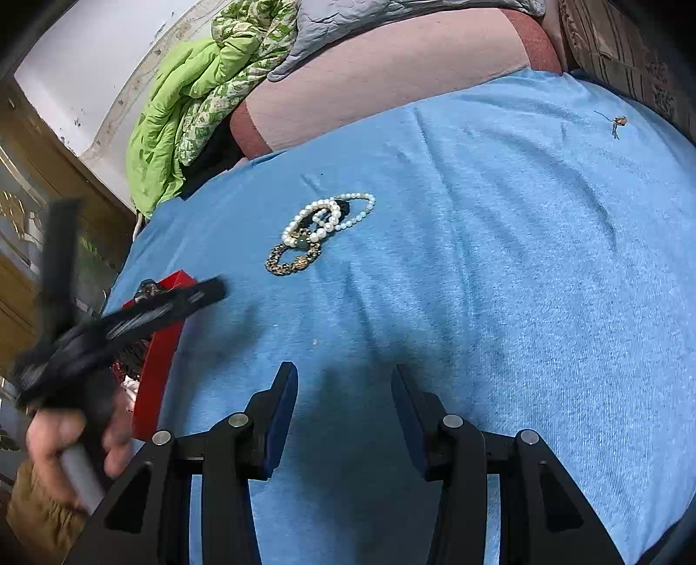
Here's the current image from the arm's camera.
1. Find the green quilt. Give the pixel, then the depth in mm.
[186, 101], 499 millimeters
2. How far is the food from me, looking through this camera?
No food in view, so I can't say.
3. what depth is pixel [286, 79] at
418 millimeters
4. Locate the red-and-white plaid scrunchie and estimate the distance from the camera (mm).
I don't see the red-and-white plaid scrunchie anywhere in the frame.
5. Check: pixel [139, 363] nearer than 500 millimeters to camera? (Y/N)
Y
